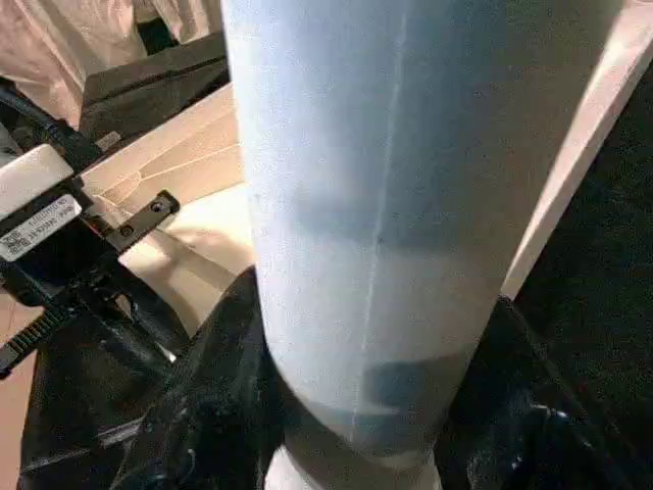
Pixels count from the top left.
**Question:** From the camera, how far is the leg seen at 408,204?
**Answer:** 46 millimeters

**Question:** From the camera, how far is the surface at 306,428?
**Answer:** 78 millimeters

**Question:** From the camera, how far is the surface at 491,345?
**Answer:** 74 millimeters

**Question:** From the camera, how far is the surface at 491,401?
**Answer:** 71 millimeters

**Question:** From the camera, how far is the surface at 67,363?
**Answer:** 219 millimeters

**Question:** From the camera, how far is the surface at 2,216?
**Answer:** 132 millimeters

